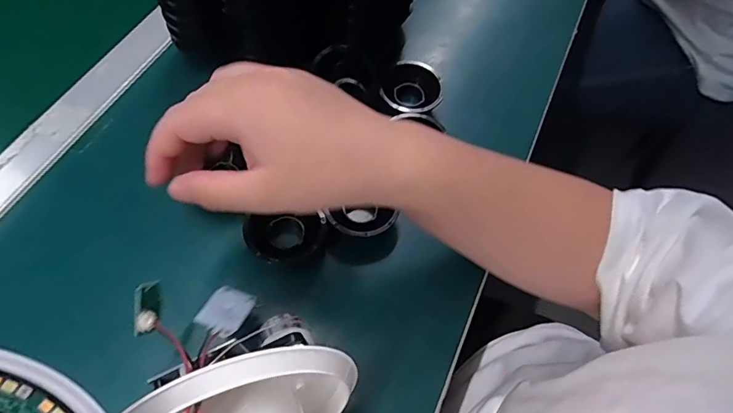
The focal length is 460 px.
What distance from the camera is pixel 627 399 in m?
0.22

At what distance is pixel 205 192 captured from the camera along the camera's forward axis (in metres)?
0.23

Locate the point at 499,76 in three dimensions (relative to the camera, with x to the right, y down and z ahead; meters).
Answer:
(0.245, -0.241, 0.848)

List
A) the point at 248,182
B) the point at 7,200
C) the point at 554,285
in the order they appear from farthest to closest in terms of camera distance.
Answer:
the point at 7,200
the point at 554,285
the point at 248,182

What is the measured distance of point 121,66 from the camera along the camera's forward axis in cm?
41.3

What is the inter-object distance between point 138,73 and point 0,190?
14.4cm

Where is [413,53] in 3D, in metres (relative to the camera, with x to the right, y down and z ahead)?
(0.097, -0.315, 0.948)

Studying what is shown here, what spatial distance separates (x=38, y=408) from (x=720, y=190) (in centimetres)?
284.1

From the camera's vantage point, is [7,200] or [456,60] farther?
[456,60]

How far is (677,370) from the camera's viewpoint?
8.64 inches

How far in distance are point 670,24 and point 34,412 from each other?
0.90m

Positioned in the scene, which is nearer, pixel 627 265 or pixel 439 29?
pixel 627 265

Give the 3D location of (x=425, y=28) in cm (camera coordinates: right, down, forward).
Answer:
(11.4, -34.1, 88.1)

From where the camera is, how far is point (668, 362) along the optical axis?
8.88 inches

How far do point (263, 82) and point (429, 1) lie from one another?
2.260ft

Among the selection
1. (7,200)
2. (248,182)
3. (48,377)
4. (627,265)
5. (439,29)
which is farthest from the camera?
(439,29)

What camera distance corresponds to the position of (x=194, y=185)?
236mm

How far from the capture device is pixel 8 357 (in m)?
0.14

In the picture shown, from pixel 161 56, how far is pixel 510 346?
42.1cm

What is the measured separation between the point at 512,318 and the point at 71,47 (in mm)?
709

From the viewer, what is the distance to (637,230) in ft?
0.93

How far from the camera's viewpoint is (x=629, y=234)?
0.28 metres
